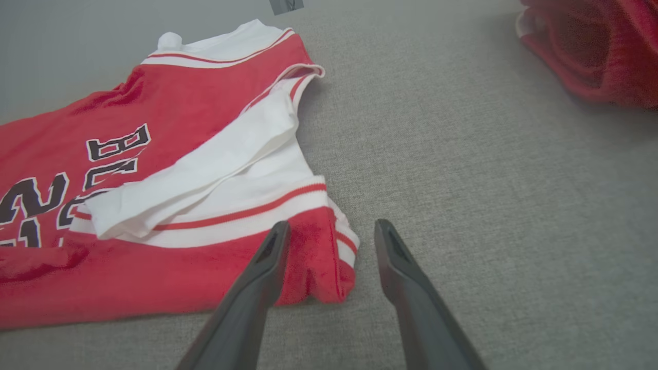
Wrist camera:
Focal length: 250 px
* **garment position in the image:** (154, 129)
